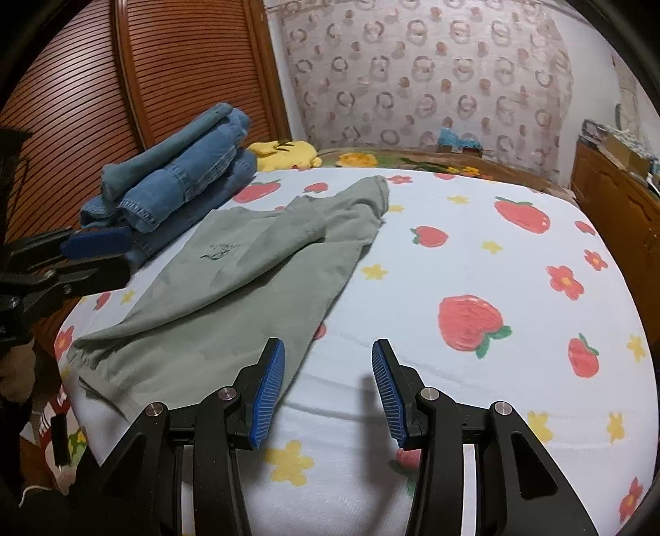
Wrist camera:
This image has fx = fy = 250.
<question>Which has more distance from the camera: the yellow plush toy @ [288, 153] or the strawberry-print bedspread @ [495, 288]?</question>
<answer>yellow plush toy</answer>
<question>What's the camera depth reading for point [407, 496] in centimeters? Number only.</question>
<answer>8.6</answer>
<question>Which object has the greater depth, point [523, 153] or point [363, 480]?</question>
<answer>point [523, 153]</answer>
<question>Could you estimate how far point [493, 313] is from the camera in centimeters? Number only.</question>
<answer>15.4</answer>
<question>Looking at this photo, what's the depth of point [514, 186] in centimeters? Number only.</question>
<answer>28.6</answer>
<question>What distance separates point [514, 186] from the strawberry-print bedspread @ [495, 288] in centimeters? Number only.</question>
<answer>23.7</answer>
